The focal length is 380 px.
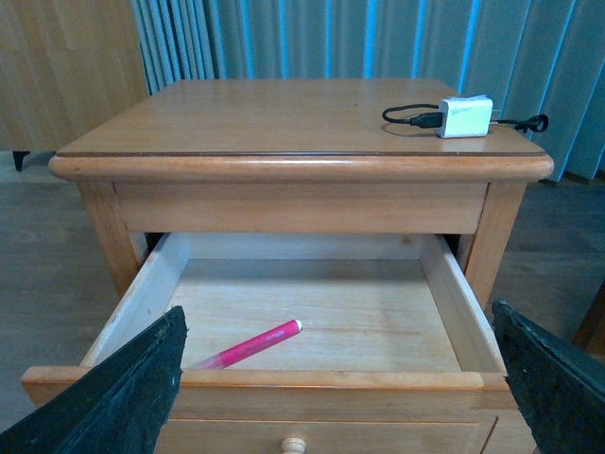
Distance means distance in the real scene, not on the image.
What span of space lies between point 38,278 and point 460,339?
107.1 centimetres

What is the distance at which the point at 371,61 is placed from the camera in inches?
52.19

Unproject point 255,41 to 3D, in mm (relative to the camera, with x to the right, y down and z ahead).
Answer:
(-158, -636, 1249)

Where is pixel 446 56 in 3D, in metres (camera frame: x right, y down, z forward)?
(0.505, -0.616, 1.313)

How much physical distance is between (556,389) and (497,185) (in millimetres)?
334

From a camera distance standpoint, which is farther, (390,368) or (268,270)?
(268,270)

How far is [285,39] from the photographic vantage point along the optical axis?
49.82 inches

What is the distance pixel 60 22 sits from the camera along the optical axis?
1248mm

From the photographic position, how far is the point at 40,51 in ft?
4.278

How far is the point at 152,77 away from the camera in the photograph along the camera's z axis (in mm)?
1202

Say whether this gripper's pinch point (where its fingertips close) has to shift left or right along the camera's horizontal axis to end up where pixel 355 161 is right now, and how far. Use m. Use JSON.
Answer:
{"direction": "right", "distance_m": 0.042}

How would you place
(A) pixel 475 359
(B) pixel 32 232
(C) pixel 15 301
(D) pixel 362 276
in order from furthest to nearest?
(B) pixel 32 232, (C) pixel 15 301, (D) pixel 362 276, (A) pixel 475 359

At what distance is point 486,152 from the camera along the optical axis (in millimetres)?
360

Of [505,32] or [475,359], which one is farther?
[505,32]

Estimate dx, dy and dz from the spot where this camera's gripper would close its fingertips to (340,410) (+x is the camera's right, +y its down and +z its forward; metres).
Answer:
(0.019, 0.105, 0.165)

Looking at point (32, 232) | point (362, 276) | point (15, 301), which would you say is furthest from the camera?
point (32, 232)

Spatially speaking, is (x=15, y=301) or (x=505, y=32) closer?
(x=15, y=301)

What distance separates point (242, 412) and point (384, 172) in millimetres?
237

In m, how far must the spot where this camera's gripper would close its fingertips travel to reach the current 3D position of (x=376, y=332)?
0.345

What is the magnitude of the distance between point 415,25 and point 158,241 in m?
1.202

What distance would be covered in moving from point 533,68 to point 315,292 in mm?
1356

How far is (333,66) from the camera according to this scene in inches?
52.38

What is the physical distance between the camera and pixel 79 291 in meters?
0.953

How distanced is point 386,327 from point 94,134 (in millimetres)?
392

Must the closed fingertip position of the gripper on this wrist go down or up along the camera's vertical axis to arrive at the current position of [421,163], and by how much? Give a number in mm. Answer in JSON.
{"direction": "up", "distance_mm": 87}

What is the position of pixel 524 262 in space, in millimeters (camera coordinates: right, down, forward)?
(654, 91, 1106)

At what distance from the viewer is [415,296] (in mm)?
472
